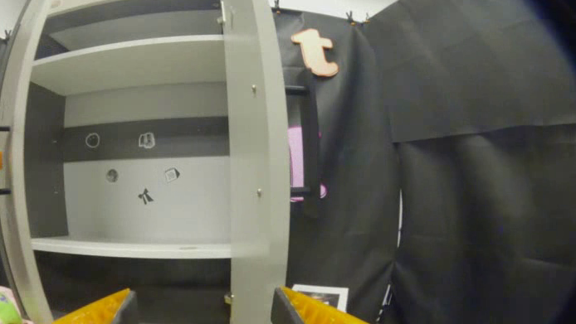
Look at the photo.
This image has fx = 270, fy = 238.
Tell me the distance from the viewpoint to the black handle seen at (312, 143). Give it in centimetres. I'd estimate 25.1 centimetres.
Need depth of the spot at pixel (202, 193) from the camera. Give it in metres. I'd estimate 0.662 metres.
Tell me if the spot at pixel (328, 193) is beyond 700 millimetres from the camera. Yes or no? yes
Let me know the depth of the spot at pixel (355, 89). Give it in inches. The spot at pixel (355, 89) sits about 44.6 inches away.
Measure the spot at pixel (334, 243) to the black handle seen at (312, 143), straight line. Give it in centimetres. Looks like 91.3 centimetres.
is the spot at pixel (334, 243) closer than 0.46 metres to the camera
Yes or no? no
